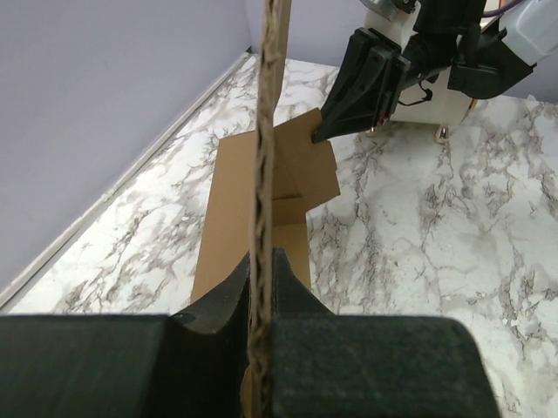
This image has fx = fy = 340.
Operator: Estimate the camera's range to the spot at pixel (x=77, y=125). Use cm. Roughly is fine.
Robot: 54
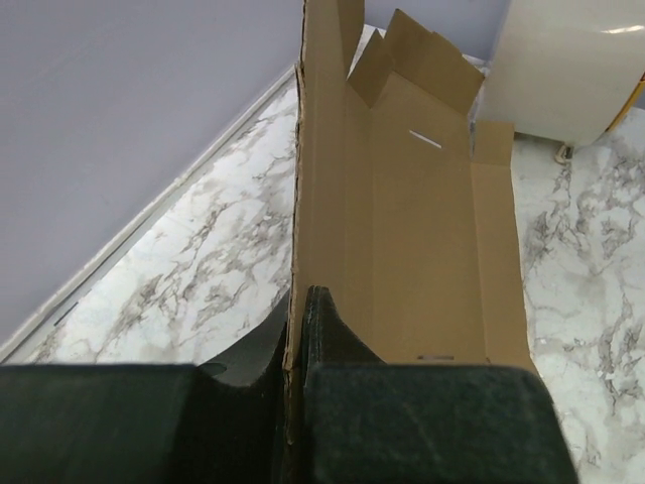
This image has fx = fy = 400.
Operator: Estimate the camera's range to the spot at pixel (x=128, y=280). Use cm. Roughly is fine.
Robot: 55
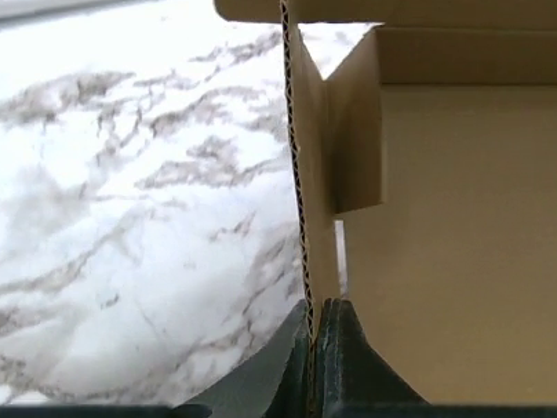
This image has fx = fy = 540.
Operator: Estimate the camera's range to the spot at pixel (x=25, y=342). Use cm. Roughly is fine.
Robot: 28
